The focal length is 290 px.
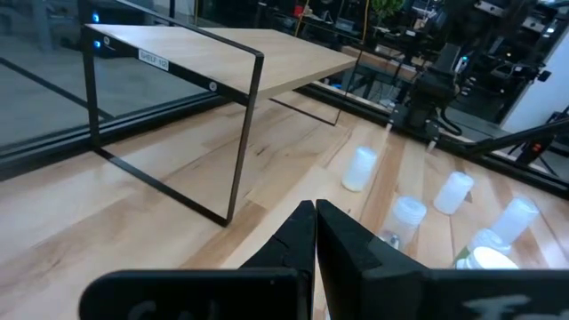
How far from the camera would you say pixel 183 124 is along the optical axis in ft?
1.567

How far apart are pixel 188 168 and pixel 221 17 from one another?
3927 mm

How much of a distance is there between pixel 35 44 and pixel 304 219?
3587 mm

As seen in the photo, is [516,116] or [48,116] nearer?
[48,116]

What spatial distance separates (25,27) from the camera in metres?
2.586

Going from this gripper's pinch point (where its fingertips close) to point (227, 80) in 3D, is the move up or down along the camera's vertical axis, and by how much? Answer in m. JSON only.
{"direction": "up", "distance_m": 0.091}

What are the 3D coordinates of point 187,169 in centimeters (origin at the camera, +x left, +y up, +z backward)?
(13.2, -0.8, -37.8)

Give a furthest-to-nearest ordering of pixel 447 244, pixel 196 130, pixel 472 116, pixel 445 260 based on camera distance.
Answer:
pixel 472 116 → pixel 196 130 → pixel 447 244 → pixel 445 260

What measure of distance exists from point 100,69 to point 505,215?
9.923ft

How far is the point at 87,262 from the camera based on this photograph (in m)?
0.237

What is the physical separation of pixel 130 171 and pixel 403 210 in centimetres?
32.3

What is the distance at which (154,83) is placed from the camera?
8.438ft

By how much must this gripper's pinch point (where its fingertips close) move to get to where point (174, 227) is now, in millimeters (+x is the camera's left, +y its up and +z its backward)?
(125, -46, -183)

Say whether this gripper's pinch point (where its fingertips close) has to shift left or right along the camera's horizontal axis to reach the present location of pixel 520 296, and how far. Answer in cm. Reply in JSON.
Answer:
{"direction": "right", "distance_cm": 1.9}

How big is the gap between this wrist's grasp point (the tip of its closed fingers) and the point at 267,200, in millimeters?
260

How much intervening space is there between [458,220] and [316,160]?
0.238 metres

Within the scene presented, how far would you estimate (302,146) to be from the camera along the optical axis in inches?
20.45

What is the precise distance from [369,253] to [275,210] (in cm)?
29.2

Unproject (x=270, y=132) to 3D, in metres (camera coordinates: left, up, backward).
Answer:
(0.031, 0.058, -0.537)

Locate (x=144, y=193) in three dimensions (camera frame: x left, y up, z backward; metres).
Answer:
(0.160, -0.034, -0.321)

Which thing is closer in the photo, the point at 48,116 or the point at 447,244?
the point at 447,244

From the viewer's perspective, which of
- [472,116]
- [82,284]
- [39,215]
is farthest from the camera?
[472,116]

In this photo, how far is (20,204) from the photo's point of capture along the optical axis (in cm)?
26.9

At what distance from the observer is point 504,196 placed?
561mm

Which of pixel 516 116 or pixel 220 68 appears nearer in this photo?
pixel 220 68

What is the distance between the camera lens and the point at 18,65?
7.182ft

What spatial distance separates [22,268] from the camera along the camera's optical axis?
220 mm
